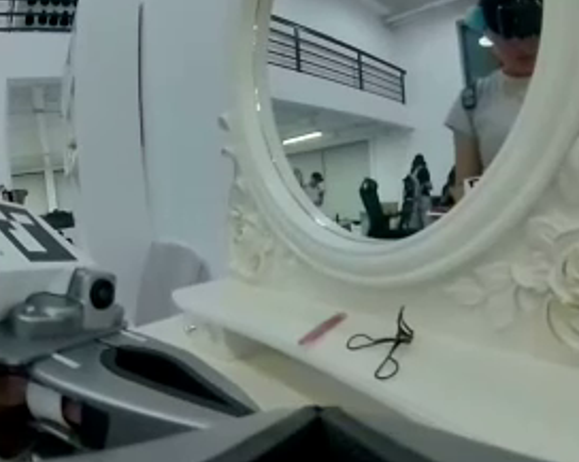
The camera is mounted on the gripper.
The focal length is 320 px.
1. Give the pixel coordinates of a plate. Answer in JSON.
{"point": null}
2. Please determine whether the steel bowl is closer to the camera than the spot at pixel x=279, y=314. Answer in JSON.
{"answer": null}
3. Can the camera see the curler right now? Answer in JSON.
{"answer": true}
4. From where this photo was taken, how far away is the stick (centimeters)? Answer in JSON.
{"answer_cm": 37.0}
